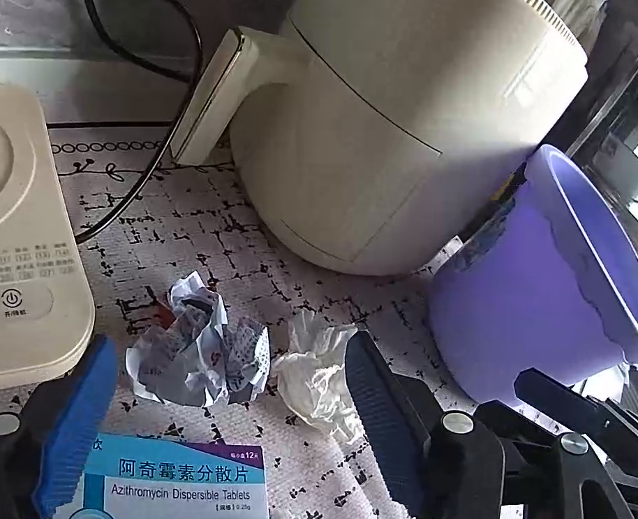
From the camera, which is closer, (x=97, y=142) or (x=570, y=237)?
(x=570, y=237)

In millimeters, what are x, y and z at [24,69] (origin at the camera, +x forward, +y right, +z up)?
(243, -216, 144)

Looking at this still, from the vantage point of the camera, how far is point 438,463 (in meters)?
0.08

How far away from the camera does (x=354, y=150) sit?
26.6cm

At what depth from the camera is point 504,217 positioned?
314mm

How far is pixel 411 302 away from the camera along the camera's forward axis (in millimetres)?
387

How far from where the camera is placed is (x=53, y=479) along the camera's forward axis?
6.3 centimetres

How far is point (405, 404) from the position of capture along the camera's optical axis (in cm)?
9.0

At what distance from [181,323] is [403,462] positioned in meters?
0.14

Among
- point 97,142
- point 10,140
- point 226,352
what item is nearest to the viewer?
point 226,352

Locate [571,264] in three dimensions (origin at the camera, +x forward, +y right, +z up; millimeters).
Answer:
(238, 161, -6)

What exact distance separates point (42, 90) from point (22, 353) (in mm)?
223

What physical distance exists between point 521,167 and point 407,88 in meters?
0.15

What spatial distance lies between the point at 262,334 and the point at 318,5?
0.734 ft

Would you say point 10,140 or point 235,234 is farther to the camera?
point 235,234

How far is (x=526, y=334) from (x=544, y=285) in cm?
4.0

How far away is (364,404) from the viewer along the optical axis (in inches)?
4.23

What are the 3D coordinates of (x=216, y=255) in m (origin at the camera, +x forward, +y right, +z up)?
(0.293, -0.071, 0.003)

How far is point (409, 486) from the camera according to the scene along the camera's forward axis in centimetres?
7.8

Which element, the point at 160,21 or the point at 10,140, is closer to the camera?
the point at 10,140

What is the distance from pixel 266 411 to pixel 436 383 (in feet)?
0.53

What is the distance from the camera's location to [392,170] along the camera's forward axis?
0.27m

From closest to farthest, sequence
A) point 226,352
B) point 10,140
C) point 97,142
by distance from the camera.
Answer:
point 226,352, point 10,140, point 97,142
